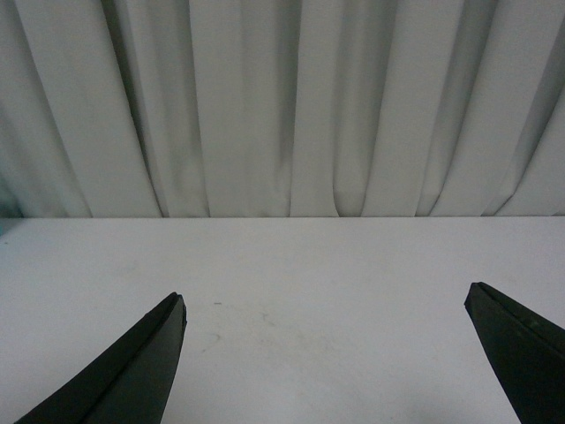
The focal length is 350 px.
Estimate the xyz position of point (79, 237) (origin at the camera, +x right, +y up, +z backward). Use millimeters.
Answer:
(-352, -36, -606)

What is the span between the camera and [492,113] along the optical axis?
483mm

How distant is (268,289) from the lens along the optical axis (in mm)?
482

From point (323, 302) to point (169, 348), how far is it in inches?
15.10

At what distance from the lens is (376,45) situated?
444 mm

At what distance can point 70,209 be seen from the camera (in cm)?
56.9

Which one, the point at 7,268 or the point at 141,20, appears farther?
the point at 7,268

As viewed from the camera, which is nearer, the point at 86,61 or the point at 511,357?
the point at 511,357

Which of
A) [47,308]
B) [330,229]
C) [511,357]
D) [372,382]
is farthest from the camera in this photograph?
[330,229]

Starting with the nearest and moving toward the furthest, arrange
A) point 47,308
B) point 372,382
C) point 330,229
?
point 372,382 < point 47,308 < point 330,229

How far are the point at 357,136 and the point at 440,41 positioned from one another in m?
0.154

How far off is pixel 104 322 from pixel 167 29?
0.368m

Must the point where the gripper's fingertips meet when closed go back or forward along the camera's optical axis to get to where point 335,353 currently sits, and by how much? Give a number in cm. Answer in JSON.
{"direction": "forward", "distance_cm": 28.7}

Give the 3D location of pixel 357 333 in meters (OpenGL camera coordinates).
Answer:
(0.088, -0.137, -0.411)

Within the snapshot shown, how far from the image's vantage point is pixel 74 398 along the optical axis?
6.7 cm

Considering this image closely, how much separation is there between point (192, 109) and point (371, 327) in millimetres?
367

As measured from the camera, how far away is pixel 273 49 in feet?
1.437

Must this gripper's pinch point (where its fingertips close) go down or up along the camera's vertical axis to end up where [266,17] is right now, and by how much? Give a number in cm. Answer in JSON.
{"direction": "up", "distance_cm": 25.9}

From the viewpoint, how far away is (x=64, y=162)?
52.5 cm

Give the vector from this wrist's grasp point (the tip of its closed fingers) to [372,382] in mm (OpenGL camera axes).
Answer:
(83, -148, -257)

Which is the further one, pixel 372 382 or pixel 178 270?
pixel 178 270

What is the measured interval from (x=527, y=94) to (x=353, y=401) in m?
0.436

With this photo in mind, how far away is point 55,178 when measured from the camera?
53.8 centimetres

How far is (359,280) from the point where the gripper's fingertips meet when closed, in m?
0.421

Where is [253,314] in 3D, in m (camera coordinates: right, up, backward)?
(-0.036, -0.122, -0.439)

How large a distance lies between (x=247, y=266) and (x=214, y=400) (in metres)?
0.218

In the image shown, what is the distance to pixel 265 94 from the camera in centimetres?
46.7
